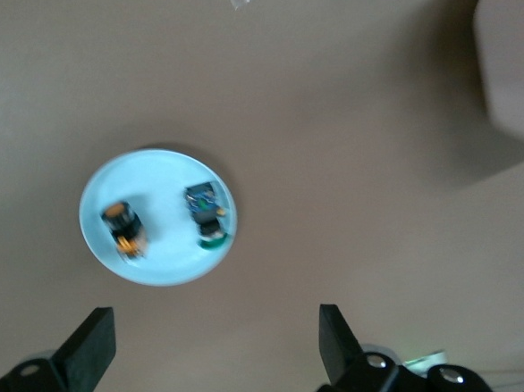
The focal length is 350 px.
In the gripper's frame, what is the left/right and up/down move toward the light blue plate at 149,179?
3.9 in left, then 1.6 in up
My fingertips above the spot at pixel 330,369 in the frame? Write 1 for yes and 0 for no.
1
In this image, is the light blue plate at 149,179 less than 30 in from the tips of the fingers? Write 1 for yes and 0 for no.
1
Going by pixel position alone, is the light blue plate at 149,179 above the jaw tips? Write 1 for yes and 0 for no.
1
